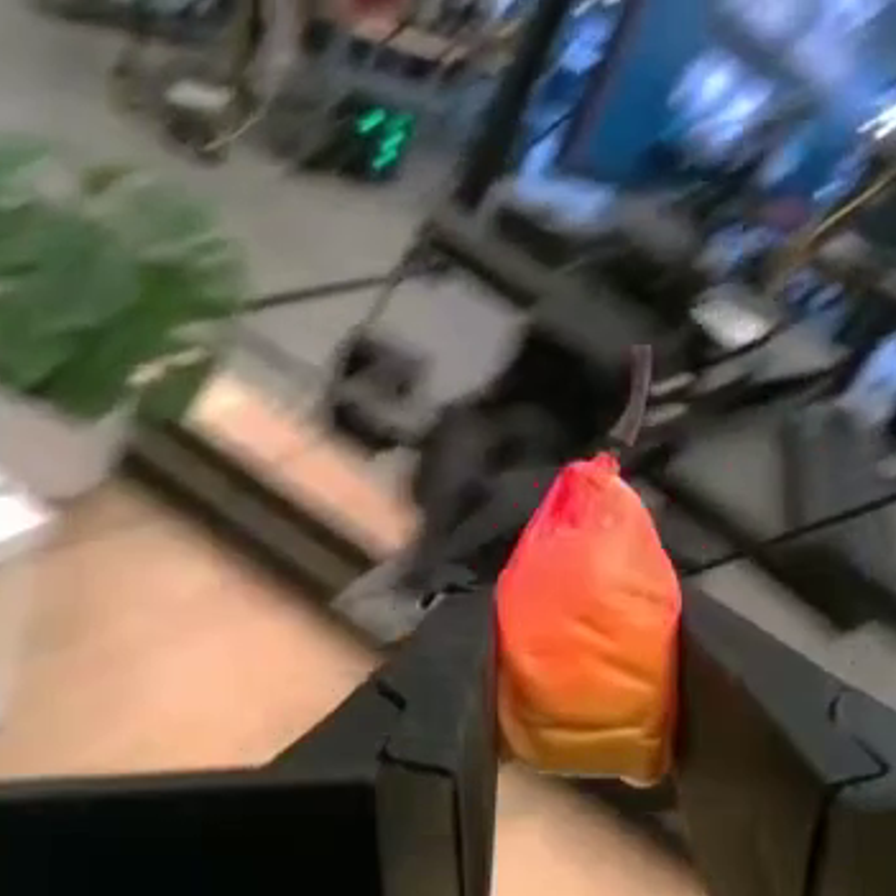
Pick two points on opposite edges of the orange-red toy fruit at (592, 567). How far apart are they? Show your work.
Real size ≈ 1.9 cm
Edges: (504, 567), (672, 567)
Size in the image = 672 - 504 = 168 px
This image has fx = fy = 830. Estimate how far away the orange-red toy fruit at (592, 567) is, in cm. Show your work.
Depth = focal length · real size / size in the image = 830 · 1.9 / 168 = 9.4 cm
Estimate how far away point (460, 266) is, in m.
1.110
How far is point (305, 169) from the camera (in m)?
4.421
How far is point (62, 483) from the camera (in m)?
0.531
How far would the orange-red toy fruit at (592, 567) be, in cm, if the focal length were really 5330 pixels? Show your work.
Depth = focal length · real size / size in the image = 5330 · 1.9 / 168 = 60.3 cm
